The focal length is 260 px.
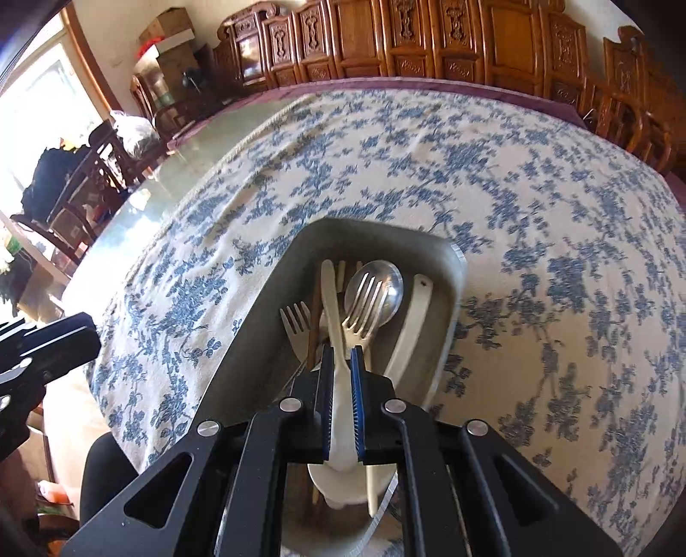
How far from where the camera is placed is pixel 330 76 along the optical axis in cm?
102.5

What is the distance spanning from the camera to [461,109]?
37.4 centimetres

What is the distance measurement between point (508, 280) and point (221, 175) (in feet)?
1.498

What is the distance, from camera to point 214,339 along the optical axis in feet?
0.740

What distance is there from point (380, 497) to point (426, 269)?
0.521ft

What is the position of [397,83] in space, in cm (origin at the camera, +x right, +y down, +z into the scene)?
(23.1, -84.5, 82.2)

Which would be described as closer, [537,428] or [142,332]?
[537,428]

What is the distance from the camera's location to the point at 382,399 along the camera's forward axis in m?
0.087

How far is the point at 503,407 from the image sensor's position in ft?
0.475

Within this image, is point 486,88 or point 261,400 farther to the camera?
point 486,88

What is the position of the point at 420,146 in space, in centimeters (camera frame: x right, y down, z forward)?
(11.0, -20.0, 31.8)

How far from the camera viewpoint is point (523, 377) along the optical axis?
0.151 meters

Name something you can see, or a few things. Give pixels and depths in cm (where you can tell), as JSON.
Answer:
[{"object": "metal spoon", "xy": [394, 294], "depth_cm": 17.4}, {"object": "cream spoon", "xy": [336, 342]}, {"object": "tray", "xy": [456, 274], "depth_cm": 16.3}]

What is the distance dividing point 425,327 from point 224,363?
142mm

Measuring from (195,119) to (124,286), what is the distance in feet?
4.928

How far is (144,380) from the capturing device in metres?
0.217

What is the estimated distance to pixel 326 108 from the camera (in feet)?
1.536

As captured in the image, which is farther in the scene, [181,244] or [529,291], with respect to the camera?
[181,244]
